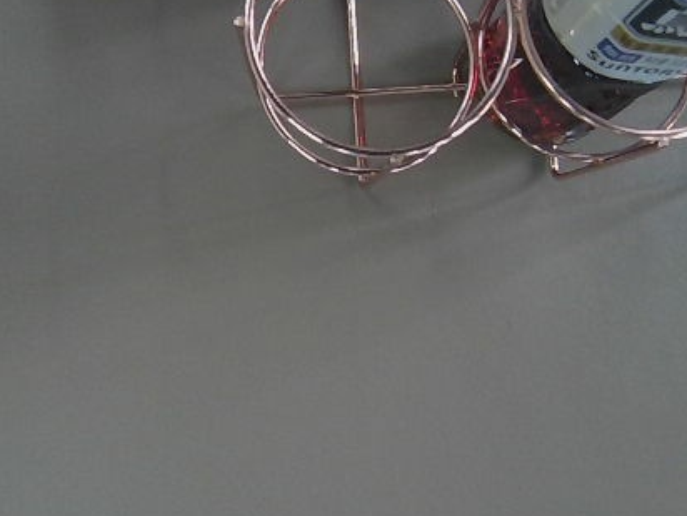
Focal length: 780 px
the point at [334, 470] distance from lens:
14.0 inches.
the basket near [361, 34] depth from viewpoint:
14.0 inches.
the point at [457, 308] observed depth:
14.1 inches.
depth at the point at [322, 221]:
14.0 inches.
depth of the point at [172, 164]:
13.8 inches.
depth at the point at [244, 209]:
13.9 inches.
depth at the point at [20, 306]:
13.7 inches.
Distance (the point at [172, 164], the basket near [361, 34]):
4.2 inches.
